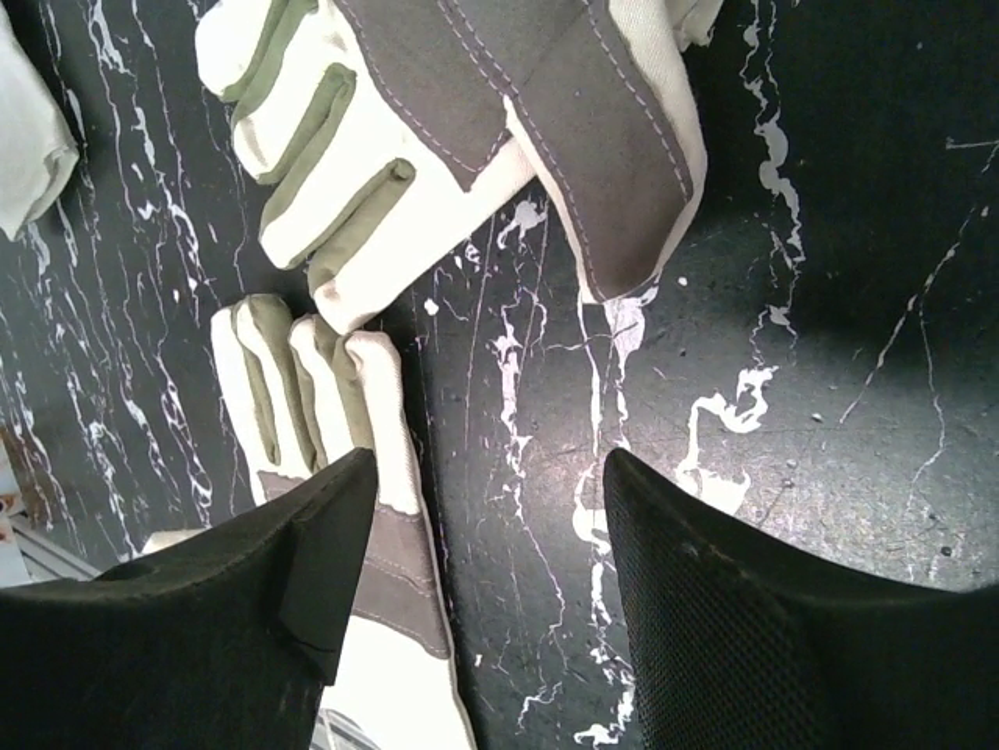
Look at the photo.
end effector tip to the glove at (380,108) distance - 5.1 in
